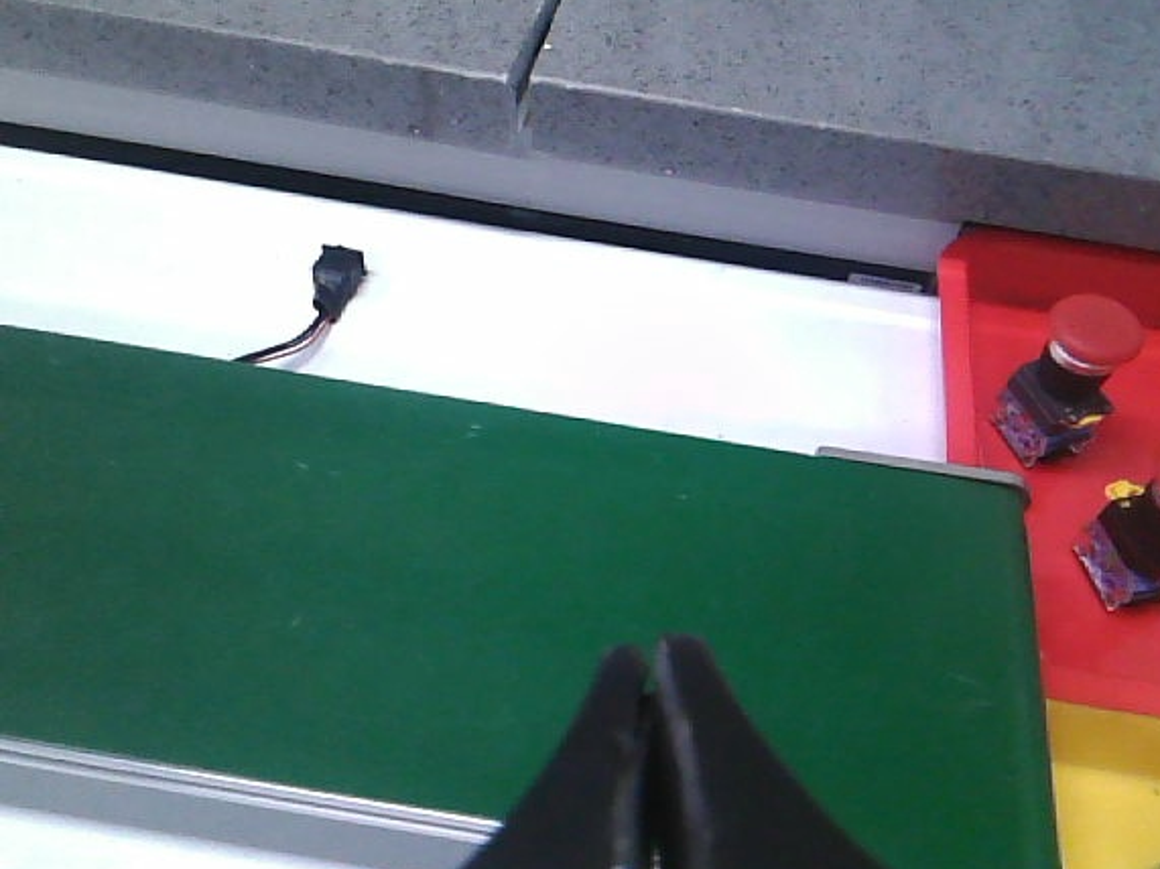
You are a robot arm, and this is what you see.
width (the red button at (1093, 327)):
37 mm
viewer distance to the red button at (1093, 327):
409 mm
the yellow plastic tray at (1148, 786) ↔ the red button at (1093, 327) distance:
177 mm
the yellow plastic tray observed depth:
371 mm
